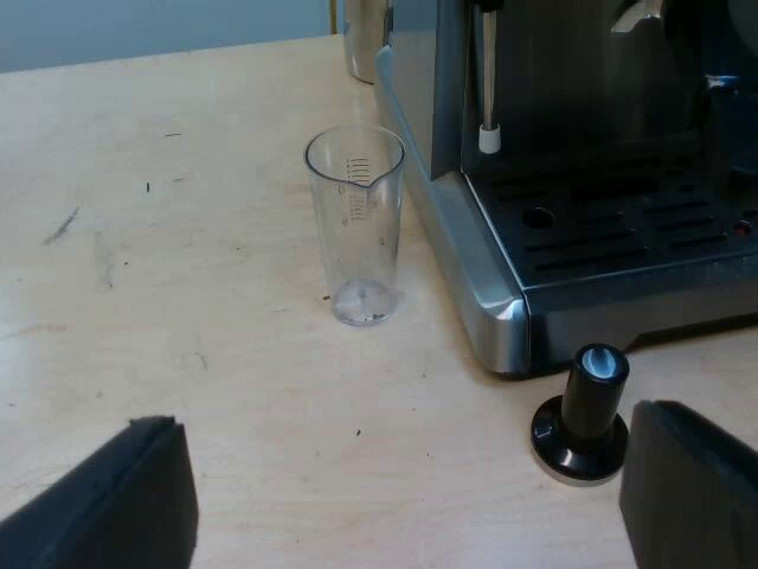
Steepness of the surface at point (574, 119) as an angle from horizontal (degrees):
89 deg
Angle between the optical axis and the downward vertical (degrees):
45 deg
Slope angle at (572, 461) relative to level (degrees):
32 deg
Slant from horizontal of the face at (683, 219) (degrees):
2 deg
